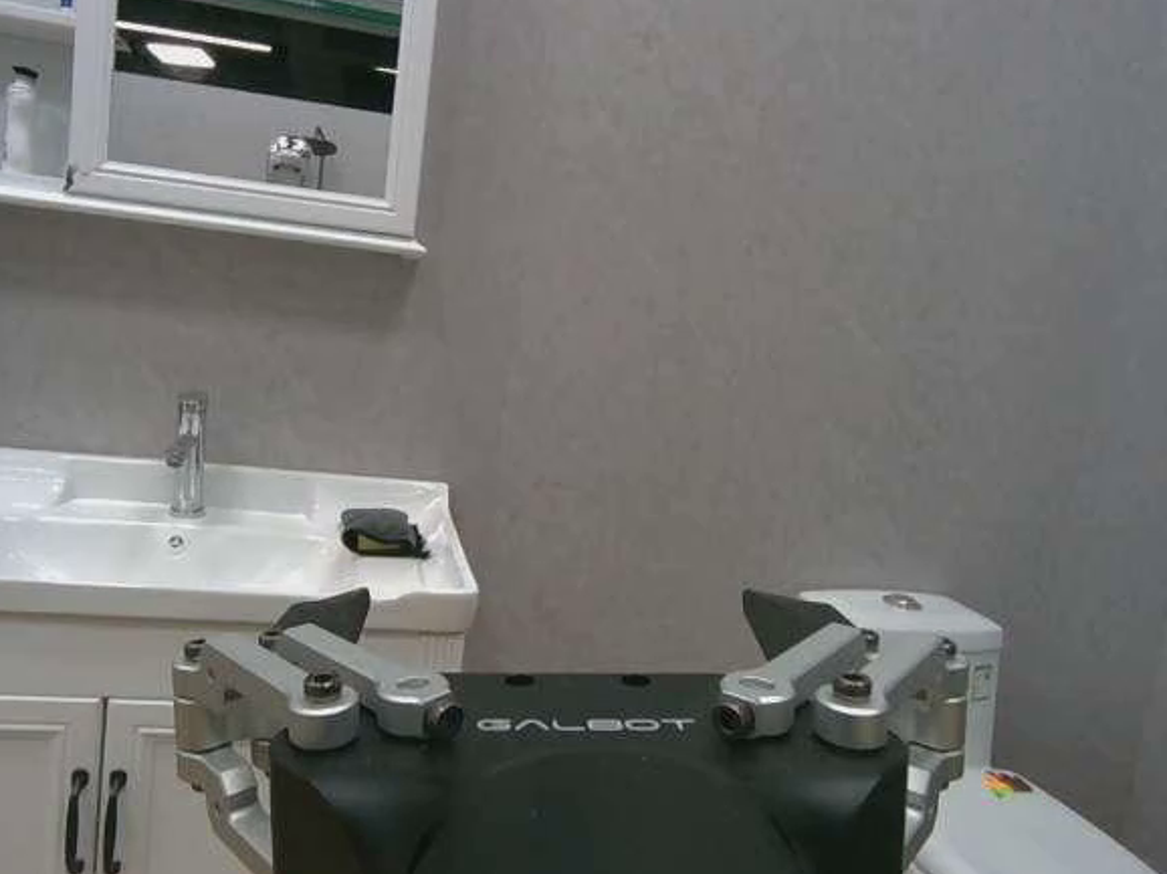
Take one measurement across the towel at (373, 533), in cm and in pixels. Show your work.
Physical span ≈ 11.5 cm
Opposite edges: (340, 533), (420, 533)
Span in the image = 420 - 340 = 80 px
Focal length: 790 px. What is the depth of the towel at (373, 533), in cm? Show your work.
Distance = focal length × physical span / span in the image = 790 × 11.5 / 80 = 113.6 cm
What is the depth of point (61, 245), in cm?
115.8
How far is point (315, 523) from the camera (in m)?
1.23
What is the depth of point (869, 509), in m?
1.44
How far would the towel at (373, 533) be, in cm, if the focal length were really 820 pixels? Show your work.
Distance = focal length × physical span / span in the image = 820 × 11.5 / 80 = 117.9 cm
